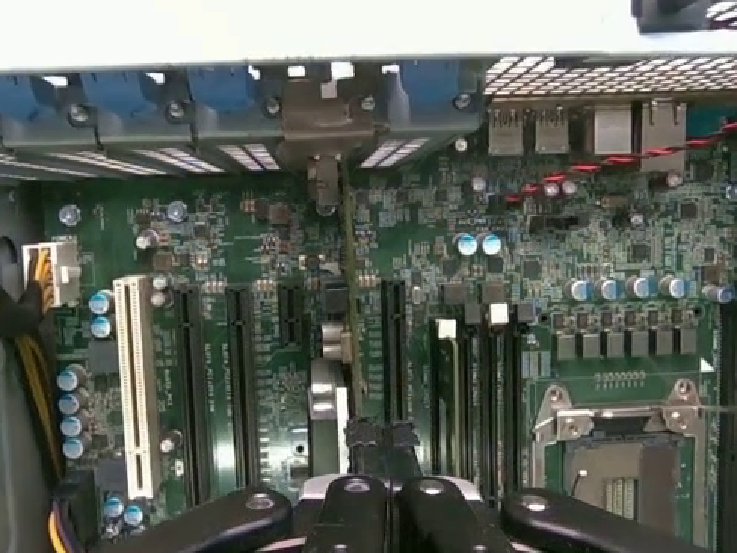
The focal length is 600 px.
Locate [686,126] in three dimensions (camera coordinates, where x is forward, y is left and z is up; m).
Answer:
(0.240, -0.127, 0.060)

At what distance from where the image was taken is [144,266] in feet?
0.764

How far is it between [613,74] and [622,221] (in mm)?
86

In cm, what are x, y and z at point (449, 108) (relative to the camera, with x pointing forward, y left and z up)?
(12.9, -1.7, 3.7)

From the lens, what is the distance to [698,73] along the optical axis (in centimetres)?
18.2

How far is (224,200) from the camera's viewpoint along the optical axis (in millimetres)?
233

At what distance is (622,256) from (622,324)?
0.028 metres

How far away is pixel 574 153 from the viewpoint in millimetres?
233

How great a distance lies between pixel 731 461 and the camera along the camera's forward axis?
0.261 m

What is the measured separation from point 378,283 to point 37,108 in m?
0.150

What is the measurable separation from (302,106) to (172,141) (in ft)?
0.097

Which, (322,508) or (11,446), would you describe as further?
(11,446)

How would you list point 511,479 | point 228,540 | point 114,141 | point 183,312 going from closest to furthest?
1. point 228,540
2. point 114,141
3. point 183,312
4. point 511,479

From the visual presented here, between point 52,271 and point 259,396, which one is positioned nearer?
point 52,271

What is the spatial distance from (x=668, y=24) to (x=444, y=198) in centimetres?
15.0

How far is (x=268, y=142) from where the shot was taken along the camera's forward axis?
5.48 inches

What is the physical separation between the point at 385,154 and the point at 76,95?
9.0 cm

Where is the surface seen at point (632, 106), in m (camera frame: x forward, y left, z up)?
(0.216, -0.095, 0.062)

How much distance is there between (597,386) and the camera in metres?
0.254

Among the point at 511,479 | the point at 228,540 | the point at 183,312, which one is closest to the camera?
the point at 228,540

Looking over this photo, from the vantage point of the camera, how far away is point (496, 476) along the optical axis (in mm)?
252

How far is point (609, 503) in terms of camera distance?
25.9cm

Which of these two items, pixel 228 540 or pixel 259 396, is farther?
pixel 259 396
